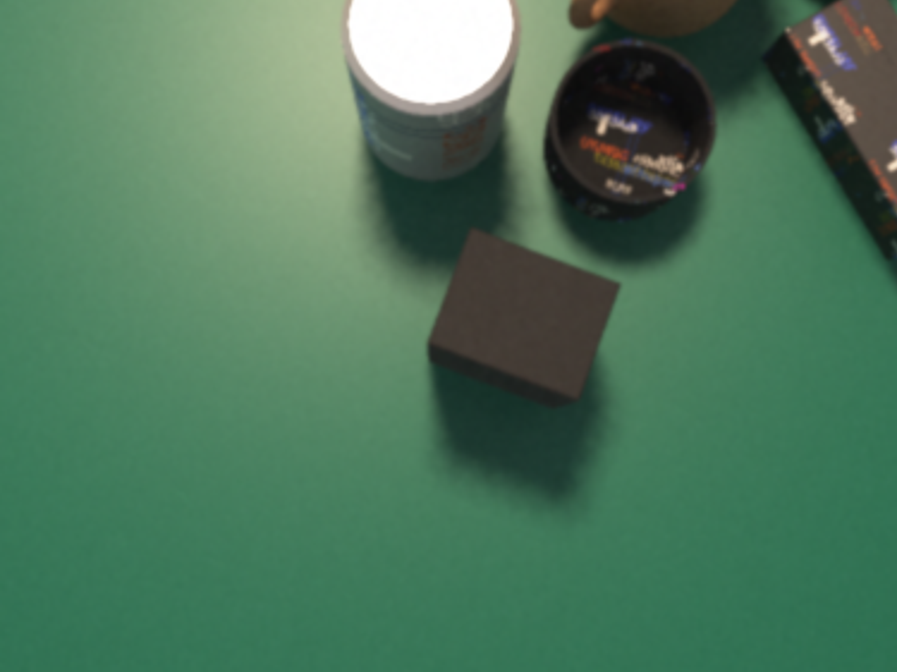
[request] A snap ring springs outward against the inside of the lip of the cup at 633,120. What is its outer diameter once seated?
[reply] 6.5 cm
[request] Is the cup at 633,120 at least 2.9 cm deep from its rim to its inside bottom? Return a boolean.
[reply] true
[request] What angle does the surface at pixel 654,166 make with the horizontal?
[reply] 0 degrees
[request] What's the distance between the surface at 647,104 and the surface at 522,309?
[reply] 16.0 cm
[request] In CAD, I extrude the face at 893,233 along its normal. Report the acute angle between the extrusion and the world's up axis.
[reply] 89 degrees
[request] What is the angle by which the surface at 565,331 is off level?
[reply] 0 degrees
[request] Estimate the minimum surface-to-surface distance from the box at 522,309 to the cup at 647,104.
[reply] 4.0 cm
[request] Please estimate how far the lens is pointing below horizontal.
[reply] 85 degrees
